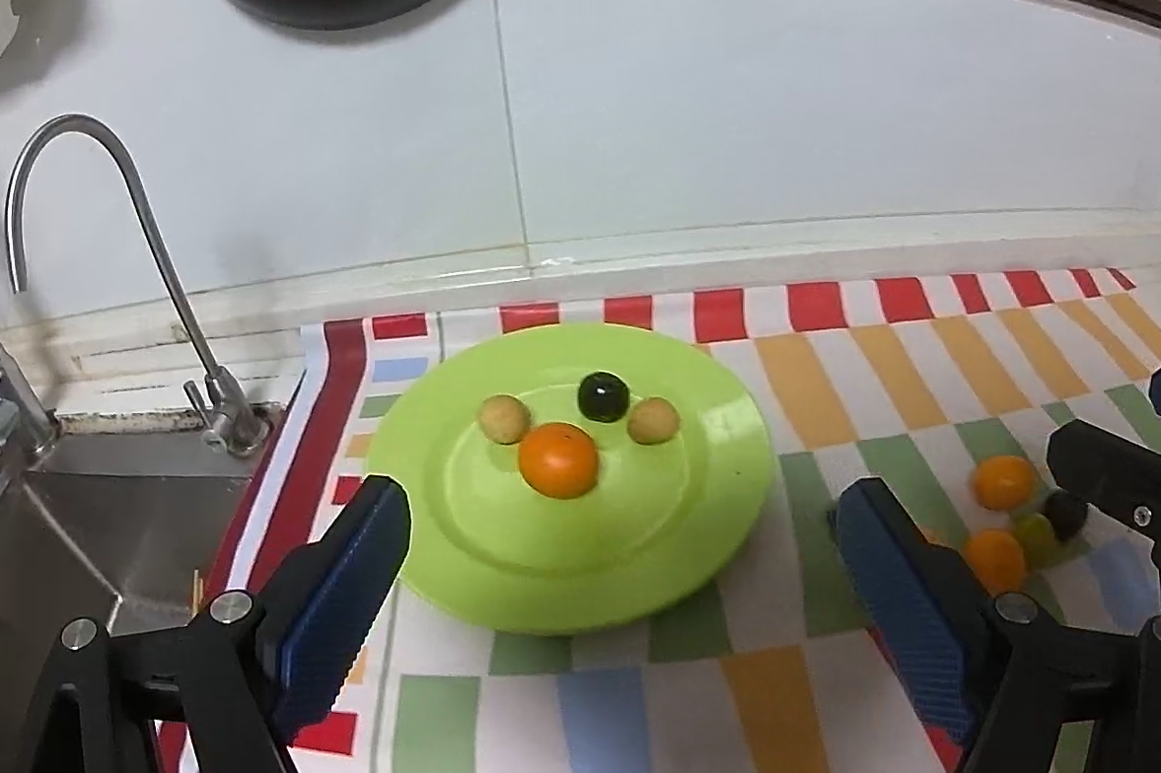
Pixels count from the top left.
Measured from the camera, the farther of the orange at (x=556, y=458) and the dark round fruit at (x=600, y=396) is the dark round fruit.
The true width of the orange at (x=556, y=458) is 4.0 centimeters.
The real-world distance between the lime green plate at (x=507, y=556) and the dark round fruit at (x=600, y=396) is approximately 10.6 centimeters.
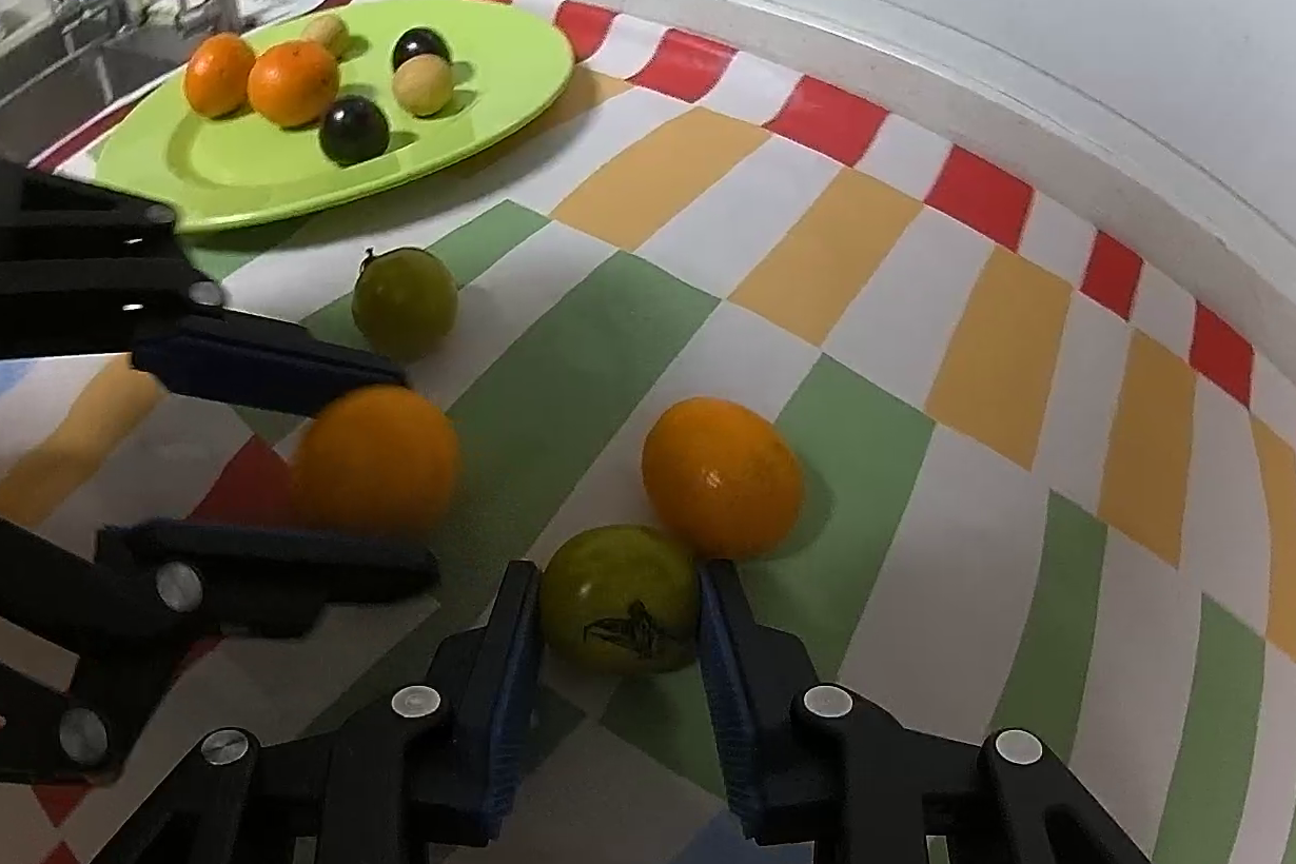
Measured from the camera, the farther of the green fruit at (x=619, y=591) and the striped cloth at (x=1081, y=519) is the striped cloth.
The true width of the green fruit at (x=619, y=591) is 2.7 centimeters.
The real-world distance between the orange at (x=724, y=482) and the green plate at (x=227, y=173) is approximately 22.9 centimeters.
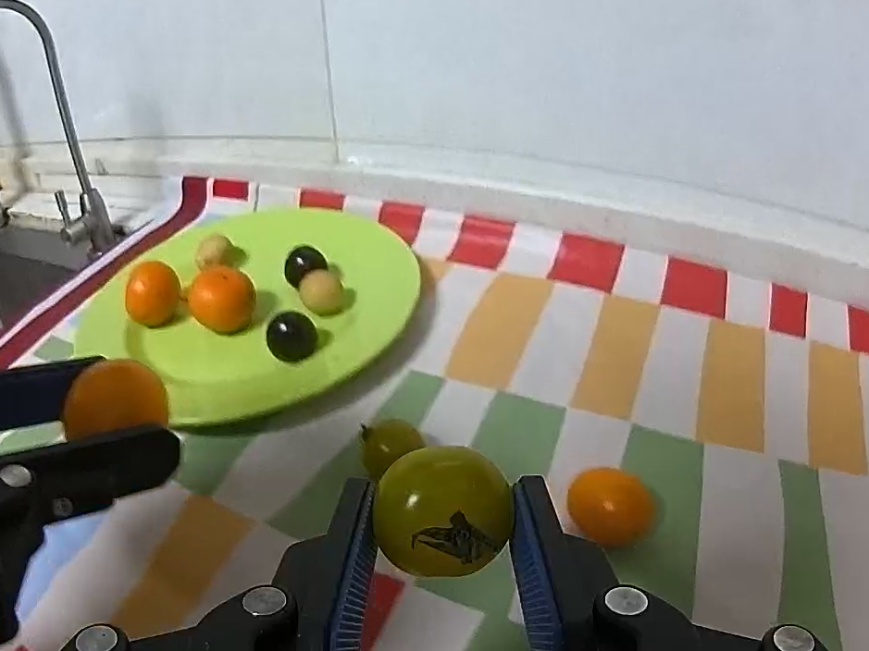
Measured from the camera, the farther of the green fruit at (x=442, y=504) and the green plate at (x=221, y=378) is the green plate.
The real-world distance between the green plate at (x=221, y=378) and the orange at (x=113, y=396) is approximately 15.6 centimeters.
